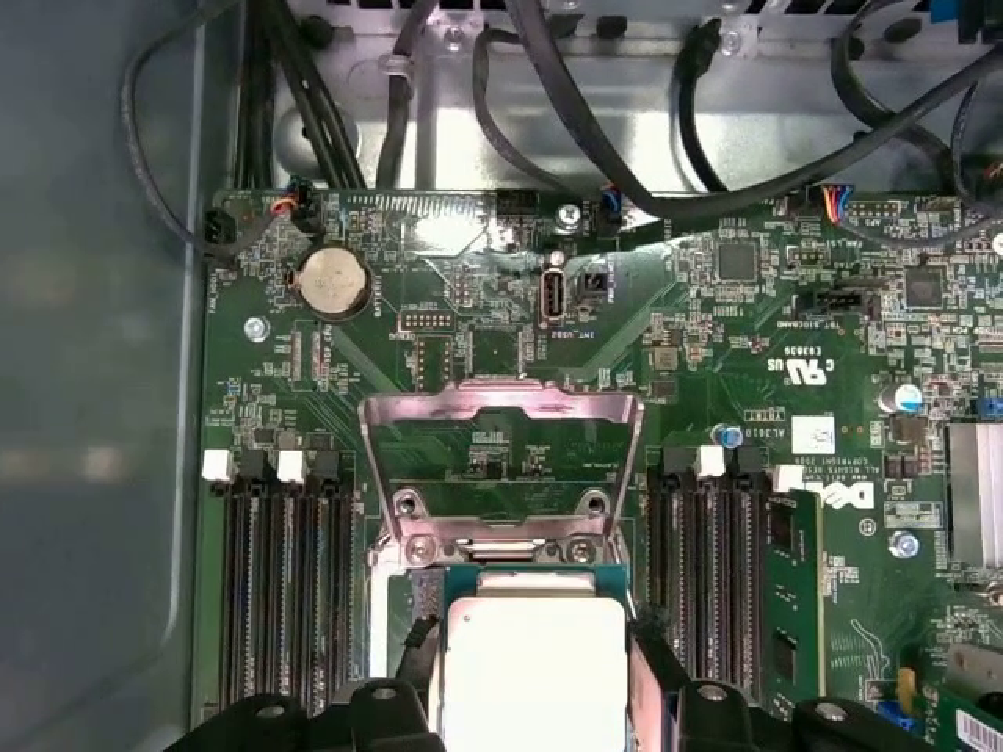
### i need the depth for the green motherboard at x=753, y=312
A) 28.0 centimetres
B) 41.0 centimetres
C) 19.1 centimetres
C

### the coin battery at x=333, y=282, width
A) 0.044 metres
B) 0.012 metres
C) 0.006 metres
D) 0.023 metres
D

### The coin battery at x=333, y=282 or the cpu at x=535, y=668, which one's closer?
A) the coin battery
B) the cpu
B

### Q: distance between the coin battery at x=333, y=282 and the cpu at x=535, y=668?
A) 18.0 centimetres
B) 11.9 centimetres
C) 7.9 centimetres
B

